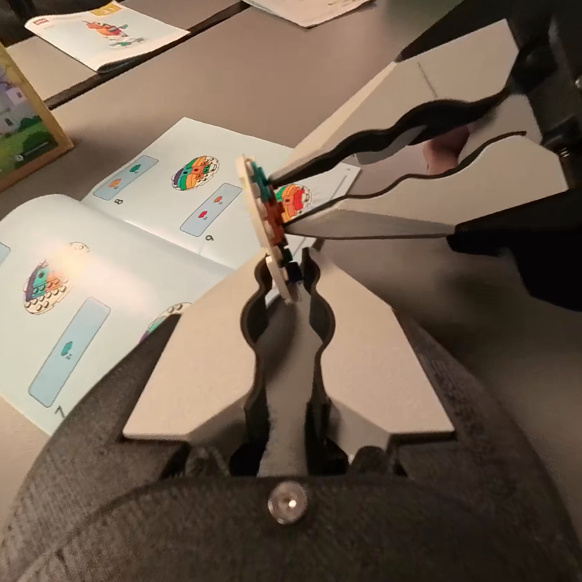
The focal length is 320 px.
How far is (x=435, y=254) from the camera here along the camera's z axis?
7.96 inches

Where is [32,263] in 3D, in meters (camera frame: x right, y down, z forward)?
(-0.146, -0.016, 0.182)

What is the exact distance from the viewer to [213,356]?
81 millimetres

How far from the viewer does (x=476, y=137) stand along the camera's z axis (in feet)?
0.494

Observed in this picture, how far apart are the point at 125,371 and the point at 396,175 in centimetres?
22.9

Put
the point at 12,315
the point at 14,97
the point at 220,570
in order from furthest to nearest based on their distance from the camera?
1. the point at 14,97
2. the point at 12,315
3. the point at 220,570

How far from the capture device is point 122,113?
298 mm

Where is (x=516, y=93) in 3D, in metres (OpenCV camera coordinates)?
(0.094, -0.082, 0.131)

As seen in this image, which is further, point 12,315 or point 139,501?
point 12,315

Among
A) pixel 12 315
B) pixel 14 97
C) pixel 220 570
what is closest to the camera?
pixel 220 570

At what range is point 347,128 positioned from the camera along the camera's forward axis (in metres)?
0.118

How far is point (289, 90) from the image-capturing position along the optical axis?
31.0 centimetres

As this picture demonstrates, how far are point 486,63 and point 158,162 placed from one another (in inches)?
9.02

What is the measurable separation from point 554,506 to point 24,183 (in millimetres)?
340

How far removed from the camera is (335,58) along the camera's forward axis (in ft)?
1.118

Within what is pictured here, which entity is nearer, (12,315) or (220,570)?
(220,570)

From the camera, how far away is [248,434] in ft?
0.242

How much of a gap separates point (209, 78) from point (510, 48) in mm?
299

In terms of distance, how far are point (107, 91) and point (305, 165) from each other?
0.314 m

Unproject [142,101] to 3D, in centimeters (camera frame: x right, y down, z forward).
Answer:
(-14.4, -18.5, 30.8)

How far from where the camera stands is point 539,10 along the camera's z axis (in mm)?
112

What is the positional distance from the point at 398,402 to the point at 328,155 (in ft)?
0.297
